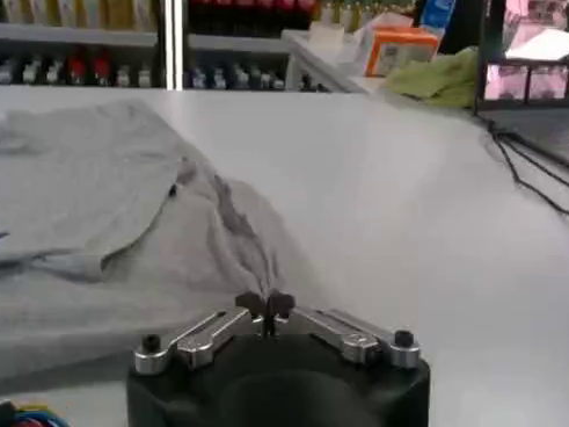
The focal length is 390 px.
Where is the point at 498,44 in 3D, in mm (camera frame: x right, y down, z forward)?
(360, -284, 676)

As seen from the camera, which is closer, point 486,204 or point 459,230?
point 459,230

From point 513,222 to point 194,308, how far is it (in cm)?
34.7

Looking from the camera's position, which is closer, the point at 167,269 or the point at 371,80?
the point at 167,269

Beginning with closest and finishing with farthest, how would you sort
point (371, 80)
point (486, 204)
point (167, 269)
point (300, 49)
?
point (167, 269) → point (486, 204) → point (371, 80) → point (300, 49)

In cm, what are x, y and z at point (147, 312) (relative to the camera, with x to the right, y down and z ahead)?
(-8.4, 6.1, 22.9)

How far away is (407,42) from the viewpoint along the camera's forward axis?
2.679 ft

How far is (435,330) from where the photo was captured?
0.902 ft

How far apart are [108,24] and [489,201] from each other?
3.972 ft

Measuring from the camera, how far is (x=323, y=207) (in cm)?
38.5

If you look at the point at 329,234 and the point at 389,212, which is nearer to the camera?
the point at 329,234

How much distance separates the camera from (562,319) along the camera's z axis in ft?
1.00

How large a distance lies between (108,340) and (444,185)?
39.9 cm

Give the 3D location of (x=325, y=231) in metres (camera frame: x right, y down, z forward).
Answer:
(0.036, 0.017, 0.353)

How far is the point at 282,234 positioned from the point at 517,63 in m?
0.61

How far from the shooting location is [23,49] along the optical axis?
130.8 cm

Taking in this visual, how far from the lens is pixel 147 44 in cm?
120.6

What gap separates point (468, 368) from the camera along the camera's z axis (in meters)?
0.25

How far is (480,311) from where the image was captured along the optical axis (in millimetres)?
298

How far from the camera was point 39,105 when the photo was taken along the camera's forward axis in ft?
1.60

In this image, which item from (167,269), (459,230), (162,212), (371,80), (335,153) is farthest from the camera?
(371,80)

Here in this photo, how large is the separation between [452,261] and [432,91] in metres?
0.48

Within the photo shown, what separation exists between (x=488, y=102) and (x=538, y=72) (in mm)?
127
